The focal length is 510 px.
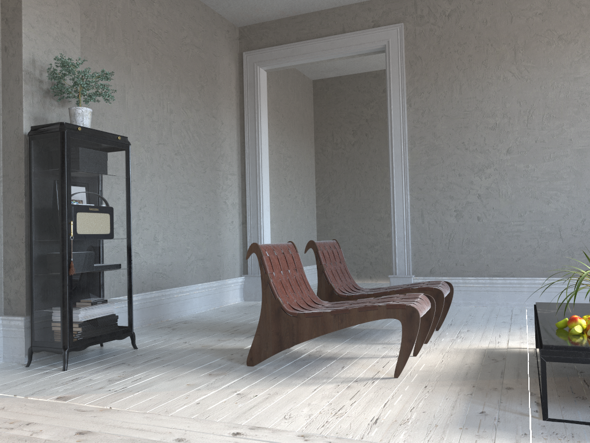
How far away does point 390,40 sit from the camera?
5451 millimetres

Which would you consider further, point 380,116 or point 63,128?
point 380,116

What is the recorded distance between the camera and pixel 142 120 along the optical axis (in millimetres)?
4558

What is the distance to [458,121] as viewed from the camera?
520cm

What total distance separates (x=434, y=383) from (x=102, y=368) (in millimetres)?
1895

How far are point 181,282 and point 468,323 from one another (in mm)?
2707

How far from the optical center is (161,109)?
482cm

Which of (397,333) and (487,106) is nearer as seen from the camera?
(397,333)

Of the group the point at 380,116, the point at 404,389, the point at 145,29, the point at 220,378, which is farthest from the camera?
the point at 380,116

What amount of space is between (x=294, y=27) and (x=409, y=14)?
4.40 feet

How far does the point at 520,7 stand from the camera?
197 inches

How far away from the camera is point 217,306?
18.1 feet

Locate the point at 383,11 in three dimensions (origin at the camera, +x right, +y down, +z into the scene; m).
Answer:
(0.72, -2.26, 5.51)

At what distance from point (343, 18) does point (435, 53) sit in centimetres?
114

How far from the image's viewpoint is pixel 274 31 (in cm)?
601

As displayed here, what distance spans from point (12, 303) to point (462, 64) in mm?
4463

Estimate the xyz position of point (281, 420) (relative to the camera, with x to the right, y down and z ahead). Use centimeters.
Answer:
(-14, 81, 206)

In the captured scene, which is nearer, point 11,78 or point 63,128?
point 63,128

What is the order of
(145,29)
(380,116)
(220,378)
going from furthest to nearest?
(380,116) > (145,29) > (220,378)

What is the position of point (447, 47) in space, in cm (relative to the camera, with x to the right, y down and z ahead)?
(135, -179, 525)

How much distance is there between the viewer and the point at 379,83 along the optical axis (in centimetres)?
794

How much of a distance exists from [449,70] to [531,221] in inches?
68.5

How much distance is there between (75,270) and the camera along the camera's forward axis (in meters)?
3.06
